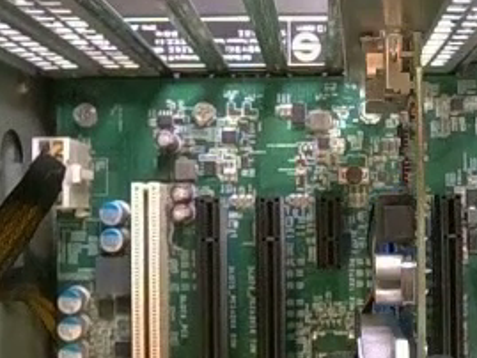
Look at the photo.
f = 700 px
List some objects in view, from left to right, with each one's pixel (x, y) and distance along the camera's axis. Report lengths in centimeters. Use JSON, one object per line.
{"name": "blue capacitor", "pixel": [73, 300], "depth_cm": 23.7}
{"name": "blue capacitor", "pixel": [114, 240], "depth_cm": 23.8}
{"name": "blue capacitor", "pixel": [116, 213], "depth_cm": 23.9}
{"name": "black memory slot", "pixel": [328, 206], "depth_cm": 24.1}

